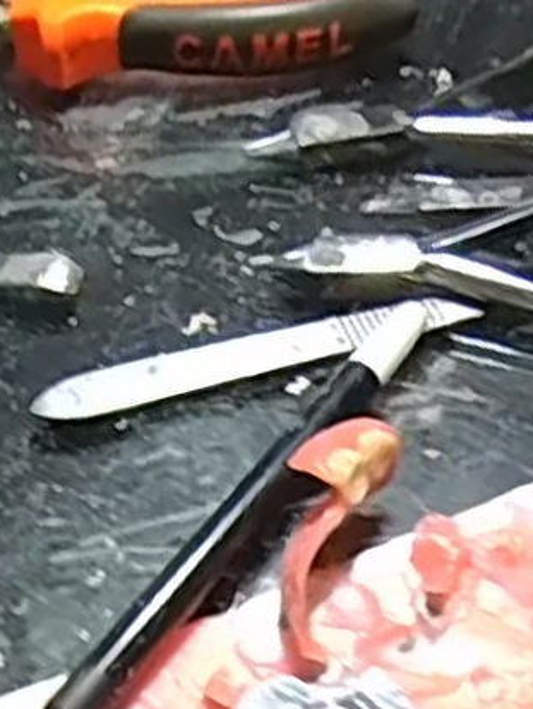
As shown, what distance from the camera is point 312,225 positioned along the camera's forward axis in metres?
0.294

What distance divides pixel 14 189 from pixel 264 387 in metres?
0.096

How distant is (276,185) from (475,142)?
5.3 centimetres

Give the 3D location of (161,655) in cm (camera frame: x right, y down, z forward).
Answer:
(-1.9, 5.4, 20.3)

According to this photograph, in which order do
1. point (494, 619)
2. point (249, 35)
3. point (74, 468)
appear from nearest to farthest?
1. point (494, 619)
2. point (74, 468)
3. point (249, 35)

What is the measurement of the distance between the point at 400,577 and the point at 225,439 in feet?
0.163

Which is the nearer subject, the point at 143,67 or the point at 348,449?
the point at 348,449

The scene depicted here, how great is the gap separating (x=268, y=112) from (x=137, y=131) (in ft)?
0.119

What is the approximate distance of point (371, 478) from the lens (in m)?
0.215

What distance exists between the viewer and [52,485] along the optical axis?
0.766 ft

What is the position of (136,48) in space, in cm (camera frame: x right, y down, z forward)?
(-3.6, -8.2, 32.9)

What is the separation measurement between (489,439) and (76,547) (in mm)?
89

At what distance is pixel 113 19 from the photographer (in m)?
0.324

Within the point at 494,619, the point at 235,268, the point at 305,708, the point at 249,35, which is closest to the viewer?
the point at 305,708

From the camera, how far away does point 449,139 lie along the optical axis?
30.9cm

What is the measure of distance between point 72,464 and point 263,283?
68 millimetres

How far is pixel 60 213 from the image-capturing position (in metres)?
0.299

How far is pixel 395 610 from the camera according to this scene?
8.23 inches

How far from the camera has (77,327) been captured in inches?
10.53

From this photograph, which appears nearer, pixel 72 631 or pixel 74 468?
pixel 72 631

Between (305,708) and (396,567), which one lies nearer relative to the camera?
(305,708)

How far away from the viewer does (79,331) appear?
0.267m

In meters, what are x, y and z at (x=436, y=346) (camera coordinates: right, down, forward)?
(0.038, -0.001, 0.261)
